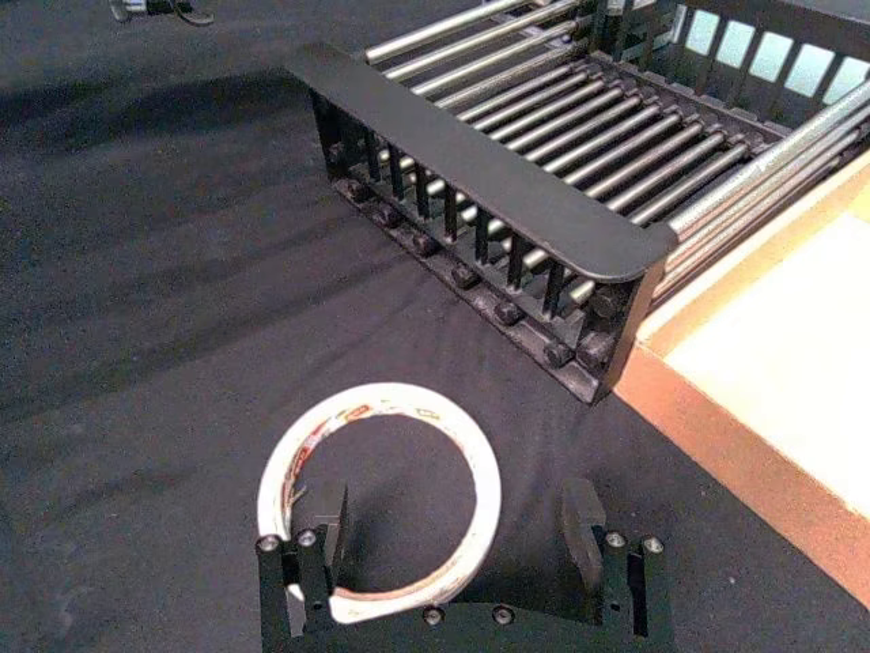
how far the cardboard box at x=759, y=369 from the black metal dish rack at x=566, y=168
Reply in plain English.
Roughly 16.3 cm.

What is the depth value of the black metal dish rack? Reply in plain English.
Looks like 33.0 cm.

